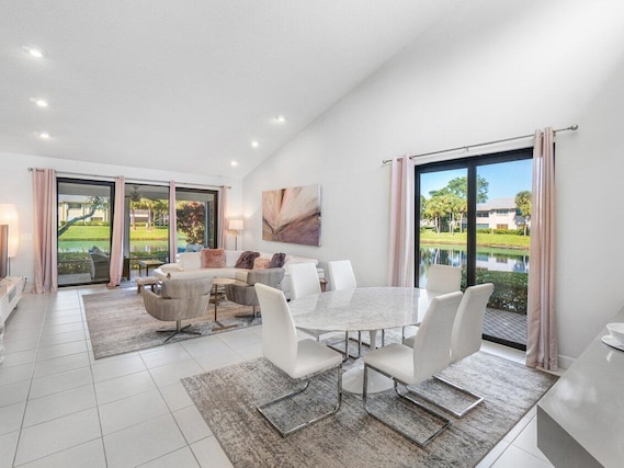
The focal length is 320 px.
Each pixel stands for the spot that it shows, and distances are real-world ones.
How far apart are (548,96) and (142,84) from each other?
4912 millimetres

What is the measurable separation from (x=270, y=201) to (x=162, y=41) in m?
4.01

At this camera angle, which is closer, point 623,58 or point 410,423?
point 410,423

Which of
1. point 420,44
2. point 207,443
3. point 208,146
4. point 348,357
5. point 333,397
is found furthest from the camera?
point 208,146

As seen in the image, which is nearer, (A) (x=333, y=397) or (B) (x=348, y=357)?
(A) (x=333, y=397)

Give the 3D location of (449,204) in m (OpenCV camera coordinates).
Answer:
(1.82, -0.39, 4.26)

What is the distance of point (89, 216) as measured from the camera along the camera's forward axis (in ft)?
23.4

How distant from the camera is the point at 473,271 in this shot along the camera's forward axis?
3967 mm

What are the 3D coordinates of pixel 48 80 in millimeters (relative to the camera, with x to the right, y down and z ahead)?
(-3341, -1952, 4159)

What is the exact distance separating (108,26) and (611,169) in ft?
16.9

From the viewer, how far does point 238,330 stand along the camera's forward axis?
430cm

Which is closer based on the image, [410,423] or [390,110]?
[410,423]

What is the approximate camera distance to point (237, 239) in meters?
8.81

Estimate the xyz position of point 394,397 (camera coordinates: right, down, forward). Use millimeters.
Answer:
(672, 1332, 2625)

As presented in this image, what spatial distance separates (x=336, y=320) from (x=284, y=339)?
429mm

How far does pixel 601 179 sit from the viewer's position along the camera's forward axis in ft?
9.50

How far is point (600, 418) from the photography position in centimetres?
99

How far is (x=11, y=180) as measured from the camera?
616cm

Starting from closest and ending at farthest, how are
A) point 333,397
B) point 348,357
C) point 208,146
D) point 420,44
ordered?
point 333,397 < point 348,357 < point 420,44 < point 208,146

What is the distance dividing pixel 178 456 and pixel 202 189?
7.24 meters

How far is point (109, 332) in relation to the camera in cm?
412

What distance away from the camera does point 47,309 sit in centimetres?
515

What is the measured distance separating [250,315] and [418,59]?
438 cm
